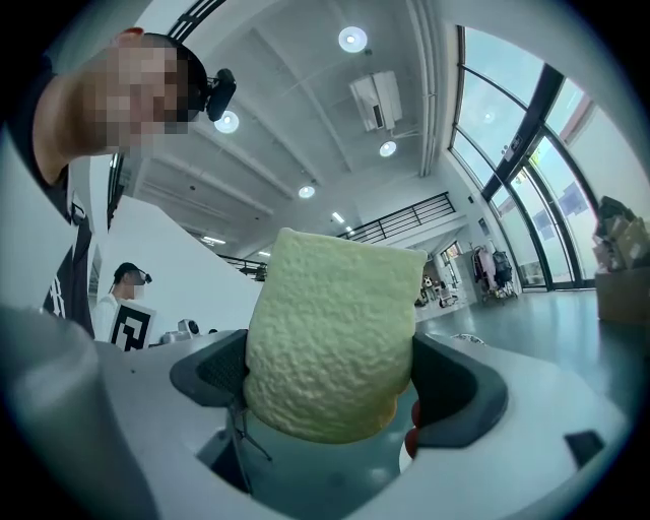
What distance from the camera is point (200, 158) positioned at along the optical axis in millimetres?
3636

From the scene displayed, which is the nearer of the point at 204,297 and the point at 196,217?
the point at 204,297

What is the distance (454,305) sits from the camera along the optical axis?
4.822 metres

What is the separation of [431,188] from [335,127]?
12.483ft

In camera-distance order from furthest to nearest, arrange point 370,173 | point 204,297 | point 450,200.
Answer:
point 370,173
point 450,200
point 204,297

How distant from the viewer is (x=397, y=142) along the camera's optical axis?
4.284m

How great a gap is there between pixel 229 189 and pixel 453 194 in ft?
25.862

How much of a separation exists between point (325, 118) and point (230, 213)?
5559 mm

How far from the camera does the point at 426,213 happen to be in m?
4.539

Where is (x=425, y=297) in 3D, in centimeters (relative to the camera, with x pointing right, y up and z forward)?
(558.6, -219.5, 765.6)

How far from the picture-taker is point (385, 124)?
123.81 inches

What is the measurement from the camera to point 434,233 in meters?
4.172

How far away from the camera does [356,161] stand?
5272 mm

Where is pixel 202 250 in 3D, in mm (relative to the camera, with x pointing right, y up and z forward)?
(-2702, 173, 2827)

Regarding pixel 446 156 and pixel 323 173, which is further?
pixel 323 173

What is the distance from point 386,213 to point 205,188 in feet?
22.380

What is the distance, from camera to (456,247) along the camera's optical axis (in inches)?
215.01

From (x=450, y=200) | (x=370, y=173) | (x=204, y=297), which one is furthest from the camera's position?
(x=370, y=173)

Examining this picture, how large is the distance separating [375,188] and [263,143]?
4253 millimetres

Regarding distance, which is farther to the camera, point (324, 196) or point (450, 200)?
point (324, 196)

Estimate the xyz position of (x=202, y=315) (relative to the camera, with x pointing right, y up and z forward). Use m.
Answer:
(-2.346, -1.087, 2.353)

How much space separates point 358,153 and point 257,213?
16.850 feet

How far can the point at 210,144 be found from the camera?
3380mm
